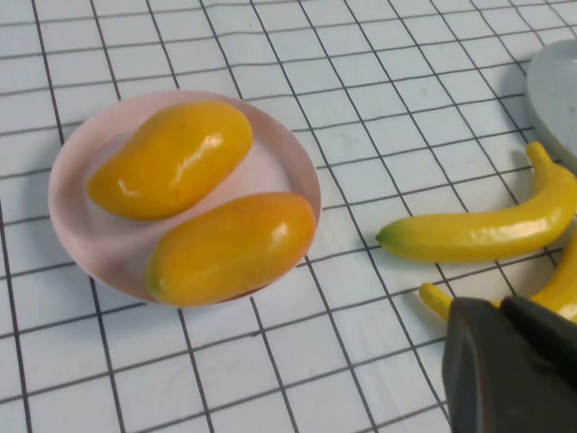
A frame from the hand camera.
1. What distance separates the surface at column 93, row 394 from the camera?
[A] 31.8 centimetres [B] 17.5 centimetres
A
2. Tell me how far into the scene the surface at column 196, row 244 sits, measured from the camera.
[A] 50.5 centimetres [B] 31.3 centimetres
B
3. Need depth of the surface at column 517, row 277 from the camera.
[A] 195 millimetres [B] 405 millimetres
B
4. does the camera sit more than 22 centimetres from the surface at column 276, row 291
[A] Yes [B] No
A
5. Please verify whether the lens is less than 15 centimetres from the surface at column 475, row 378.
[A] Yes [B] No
A
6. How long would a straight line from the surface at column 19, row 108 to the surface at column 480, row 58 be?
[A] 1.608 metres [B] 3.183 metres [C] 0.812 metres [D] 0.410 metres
D
